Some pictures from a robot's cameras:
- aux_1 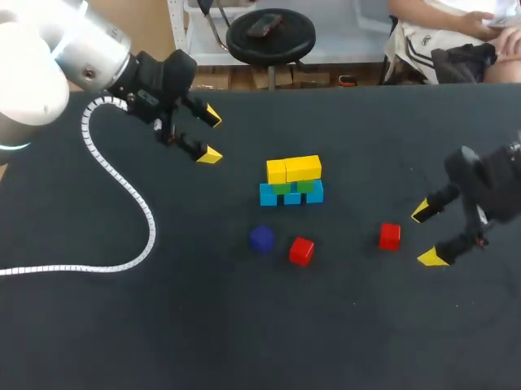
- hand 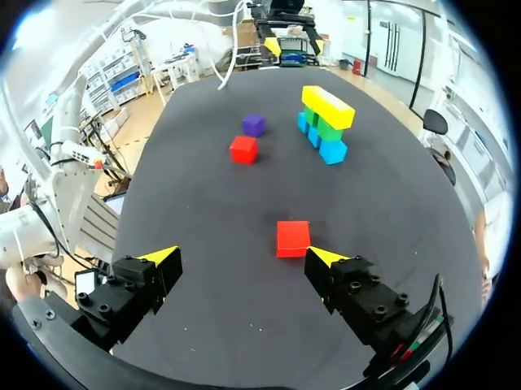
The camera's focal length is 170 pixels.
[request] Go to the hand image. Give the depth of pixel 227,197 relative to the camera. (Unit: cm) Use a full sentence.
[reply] Pixel 227,197 lies at roughly 22.2 centimetres from the camera.
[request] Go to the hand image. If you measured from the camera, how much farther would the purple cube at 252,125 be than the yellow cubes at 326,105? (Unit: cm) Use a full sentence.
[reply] From the camera, the purple cube at 252,125 is more distant than the yellow cubes at 326,105 by 7.9 centimetres.
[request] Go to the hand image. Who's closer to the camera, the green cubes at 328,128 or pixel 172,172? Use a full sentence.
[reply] Measured from the camera, the closer of the green cubes at 328,128 and pixel 172,172 is the green cubes at 328,128.
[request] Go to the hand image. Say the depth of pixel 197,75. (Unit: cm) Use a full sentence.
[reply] The camera sees pixel 197,75 at a depth of 262.2 centimetres.
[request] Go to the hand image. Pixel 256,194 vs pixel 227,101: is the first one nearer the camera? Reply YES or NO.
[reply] YES
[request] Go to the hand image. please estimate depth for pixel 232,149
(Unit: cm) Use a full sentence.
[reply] The scene depth at pixel 232,149 is 24.1 centimetres.
